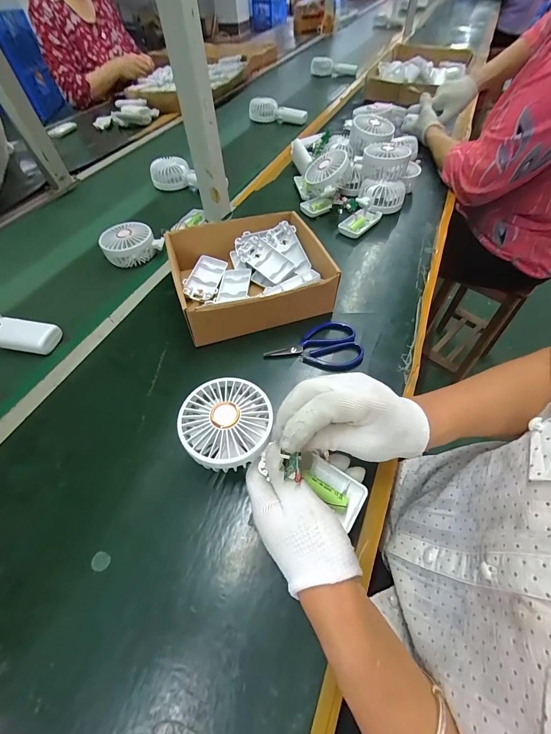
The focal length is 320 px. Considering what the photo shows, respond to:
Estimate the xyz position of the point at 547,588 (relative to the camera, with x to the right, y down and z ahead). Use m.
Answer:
(0.164, 0.134, 0.191)

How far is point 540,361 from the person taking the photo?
353 millimetres

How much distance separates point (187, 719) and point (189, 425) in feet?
0.700

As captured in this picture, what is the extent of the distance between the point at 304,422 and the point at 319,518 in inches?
2.86

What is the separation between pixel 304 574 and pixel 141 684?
0.157m

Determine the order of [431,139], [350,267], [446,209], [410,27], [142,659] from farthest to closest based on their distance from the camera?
[410,27], [431,139], [446,209], [350,267], [142,659]

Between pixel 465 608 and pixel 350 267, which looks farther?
pixel 350 267

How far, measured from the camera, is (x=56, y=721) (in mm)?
233

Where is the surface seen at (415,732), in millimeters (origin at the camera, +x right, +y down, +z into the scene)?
(90, 235, 204)

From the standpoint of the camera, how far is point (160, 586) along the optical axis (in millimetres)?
279

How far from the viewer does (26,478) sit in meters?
0.324

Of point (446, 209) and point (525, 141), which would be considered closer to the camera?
point (525, 141)

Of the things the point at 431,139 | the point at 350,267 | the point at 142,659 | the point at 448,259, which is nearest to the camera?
the point at 142,659

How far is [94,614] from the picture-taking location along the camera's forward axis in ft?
0.882

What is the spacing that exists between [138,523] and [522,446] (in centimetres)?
35.2

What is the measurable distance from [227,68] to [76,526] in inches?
56.65

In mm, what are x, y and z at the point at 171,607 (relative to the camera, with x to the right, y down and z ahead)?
(-89, 206, 271)

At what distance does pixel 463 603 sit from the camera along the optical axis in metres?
0.269

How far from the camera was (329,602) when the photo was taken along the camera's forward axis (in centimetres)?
21.8

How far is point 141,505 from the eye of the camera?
0.316 meters

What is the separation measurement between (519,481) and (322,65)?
150.5cm

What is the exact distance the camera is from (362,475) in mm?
289

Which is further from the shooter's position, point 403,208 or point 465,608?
point 403,208
